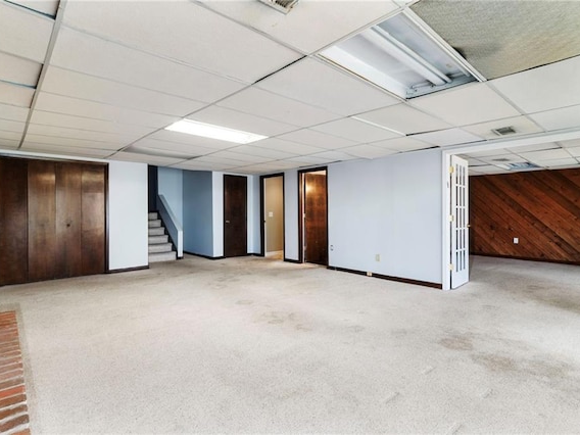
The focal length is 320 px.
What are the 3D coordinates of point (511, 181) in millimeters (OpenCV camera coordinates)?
(5398, -886, 8037)

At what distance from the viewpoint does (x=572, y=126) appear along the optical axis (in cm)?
364

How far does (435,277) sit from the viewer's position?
16.4 feet

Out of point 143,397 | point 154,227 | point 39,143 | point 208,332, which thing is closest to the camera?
point 143,397

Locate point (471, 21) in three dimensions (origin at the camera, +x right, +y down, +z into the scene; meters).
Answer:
(0.93, -1.01, 1.69)

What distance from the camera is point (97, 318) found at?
3.49 meters

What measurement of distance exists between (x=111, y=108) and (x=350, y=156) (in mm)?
3780

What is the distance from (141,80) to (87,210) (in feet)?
14.1

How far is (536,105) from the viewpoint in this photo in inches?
116

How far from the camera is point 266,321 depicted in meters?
3.43

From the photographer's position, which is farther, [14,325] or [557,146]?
[557,146]

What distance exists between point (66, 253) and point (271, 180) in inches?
192

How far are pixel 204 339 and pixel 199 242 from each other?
224 inches

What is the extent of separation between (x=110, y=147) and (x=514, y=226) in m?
8.87

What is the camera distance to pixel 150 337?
2963mm

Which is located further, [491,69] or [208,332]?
[208,332]

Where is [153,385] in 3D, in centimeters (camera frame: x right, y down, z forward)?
(-92, 113, 216)

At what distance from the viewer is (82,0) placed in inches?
56.9

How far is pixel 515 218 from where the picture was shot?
8019 mm

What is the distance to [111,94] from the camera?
2.59 m

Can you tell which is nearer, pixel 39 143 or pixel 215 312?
pixel 215 312

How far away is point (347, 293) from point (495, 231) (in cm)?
585

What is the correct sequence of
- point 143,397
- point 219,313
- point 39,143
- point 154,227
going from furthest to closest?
point 154,227, point 39,143, point 219,313, point 143,397
